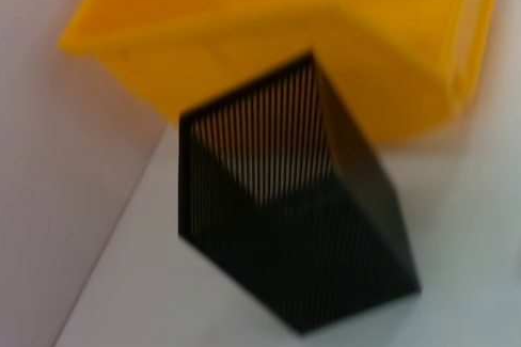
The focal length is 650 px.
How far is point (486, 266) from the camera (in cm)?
30.5
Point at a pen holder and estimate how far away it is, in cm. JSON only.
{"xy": [286, 209], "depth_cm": 24.7}
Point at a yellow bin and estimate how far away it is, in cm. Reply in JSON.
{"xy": [317, 29], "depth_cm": 29.1}
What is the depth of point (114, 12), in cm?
37.7
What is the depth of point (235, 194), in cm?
29.8
